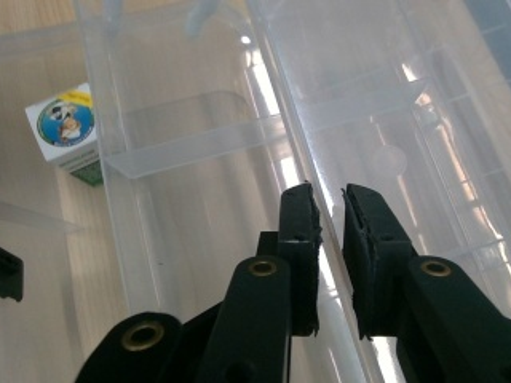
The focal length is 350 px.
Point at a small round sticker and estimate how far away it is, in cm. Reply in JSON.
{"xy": [66, 117], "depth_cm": 23.1}
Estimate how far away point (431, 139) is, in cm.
30.0
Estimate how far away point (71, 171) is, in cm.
24.7
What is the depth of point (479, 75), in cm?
32.4
